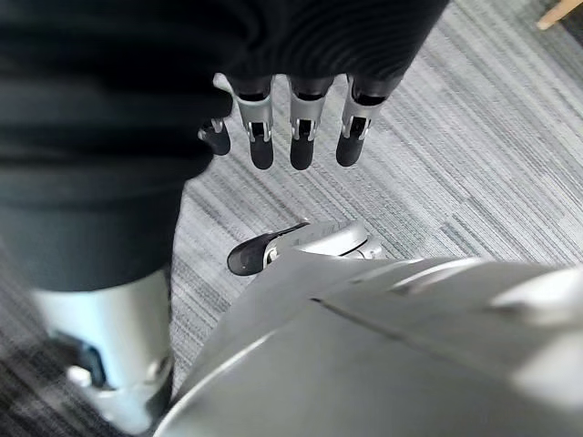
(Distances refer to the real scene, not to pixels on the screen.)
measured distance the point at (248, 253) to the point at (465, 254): 47.0cm
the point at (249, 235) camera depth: 53.2cm
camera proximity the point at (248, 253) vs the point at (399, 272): the point at (399, 272)
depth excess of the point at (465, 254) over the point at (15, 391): 14.2cm
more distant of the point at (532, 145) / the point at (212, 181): the point at (532, 145)
